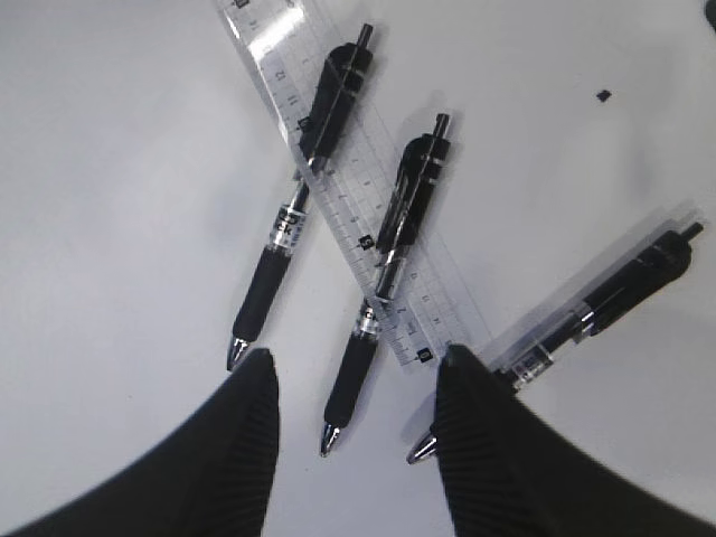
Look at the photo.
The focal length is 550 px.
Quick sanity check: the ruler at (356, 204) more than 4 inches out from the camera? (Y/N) Y
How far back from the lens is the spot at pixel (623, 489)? approximately 2.7 inches
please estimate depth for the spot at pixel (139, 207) approximately 9.0 inches
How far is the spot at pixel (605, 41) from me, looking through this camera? approximately 8.2 inches
